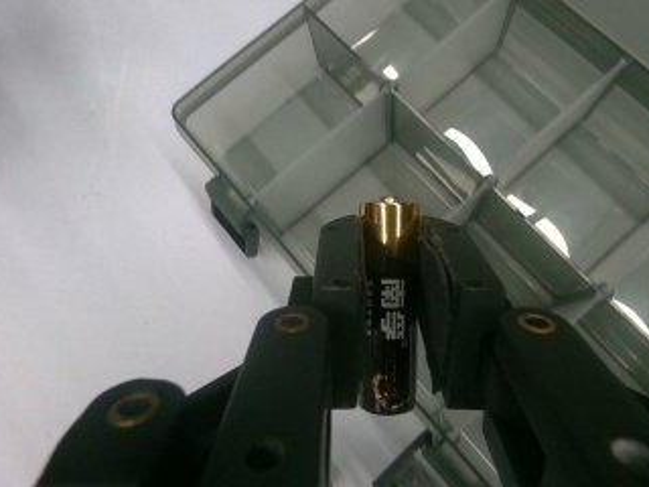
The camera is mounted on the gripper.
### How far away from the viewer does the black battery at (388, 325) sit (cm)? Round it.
9

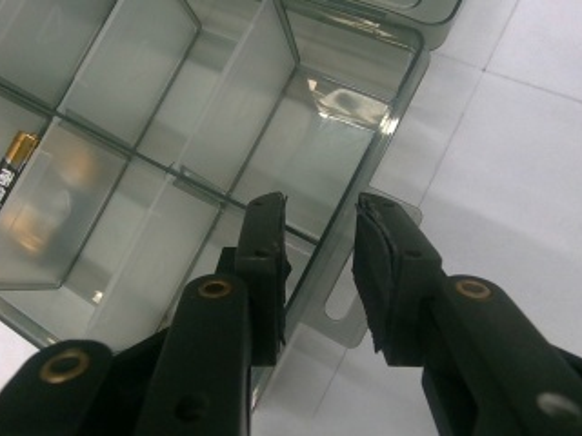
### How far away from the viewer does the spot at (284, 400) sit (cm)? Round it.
14

